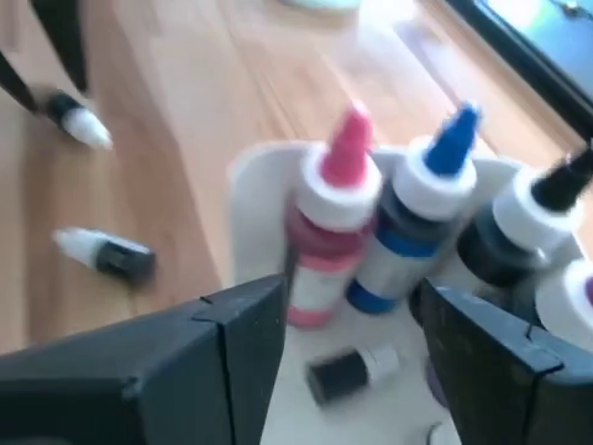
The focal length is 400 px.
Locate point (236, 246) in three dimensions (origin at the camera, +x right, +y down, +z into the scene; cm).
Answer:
(-2.3, 0.9, 15.7)

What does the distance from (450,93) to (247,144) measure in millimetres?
186

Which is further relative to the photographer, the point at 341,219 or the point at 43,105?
the point at 43,105

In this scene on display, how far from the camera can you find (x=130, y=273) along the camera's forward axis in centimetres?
19.6

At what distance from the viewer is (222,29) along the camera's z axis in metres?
0.348

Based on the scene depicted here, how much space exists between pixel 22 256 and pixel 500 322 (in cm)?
21.7

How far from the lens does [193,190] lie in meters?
0.242

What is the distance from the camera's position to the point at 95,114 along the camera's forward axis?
0.270 meters

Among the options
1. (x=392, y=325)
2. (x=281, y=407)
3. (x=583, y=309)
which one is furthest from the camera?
(x=392, y=325)

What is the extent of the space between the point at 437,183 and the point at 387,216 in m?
0.023

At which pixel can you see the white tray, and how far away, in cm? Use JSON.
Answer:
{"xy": [248, 186], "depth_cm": 15.2}

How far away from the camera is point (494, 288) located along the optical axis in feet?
0.517

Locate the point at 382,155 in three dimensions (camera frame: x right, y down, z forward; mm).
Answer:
(33, -26, 154)

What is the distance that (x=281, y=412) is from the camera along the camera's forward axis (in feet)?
0.569

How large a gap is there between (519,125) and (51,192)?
340mm

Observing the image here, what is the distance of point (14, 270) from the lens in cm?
20.0

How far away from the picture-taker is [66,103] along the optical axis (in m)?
0.250

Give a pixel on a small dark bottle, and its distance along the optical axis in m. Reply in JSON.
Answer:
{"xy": [350, 368], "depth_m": 0.176}

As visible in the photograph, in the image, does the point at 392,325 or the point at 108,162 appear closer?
the point at 392,325
